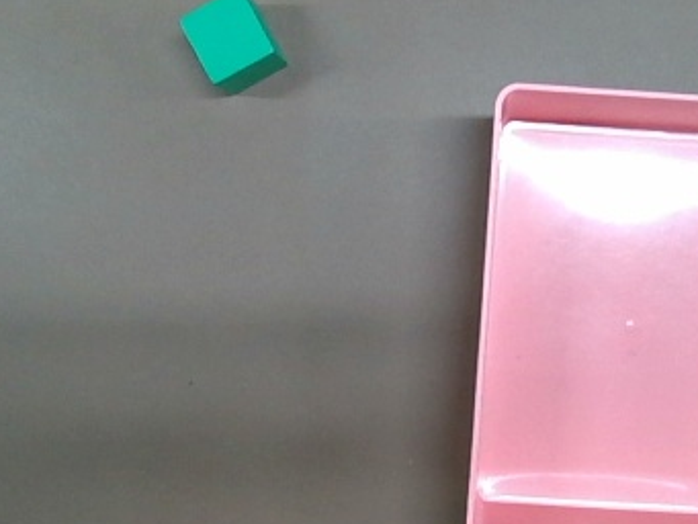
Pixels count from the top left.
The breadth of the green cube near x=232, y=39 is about 52 mm.
